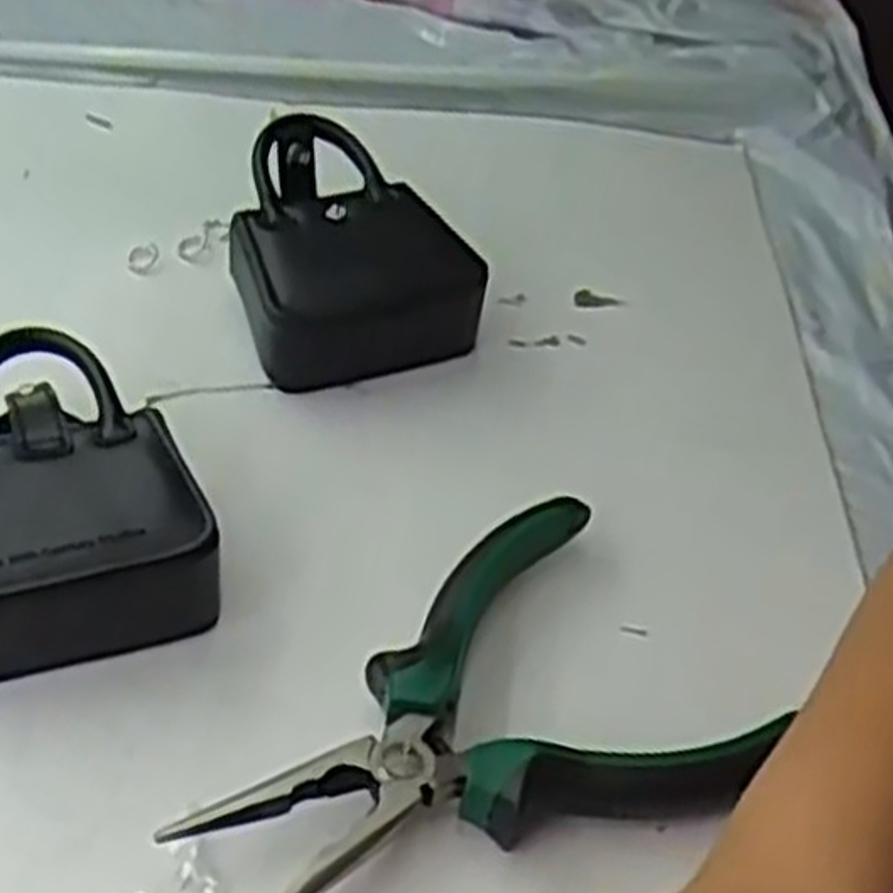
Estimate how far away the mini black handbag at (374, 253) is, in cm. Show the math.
Edges: (304, 112), (304, 392)
Physical size ~ 9.8 cm
Apparent size = 392 - 112 = 280 px
Focal length ~ 1270 px
Distance = focal length * physical size / apparent size = 1270 * 9.8 / 280 = 44.5 cm
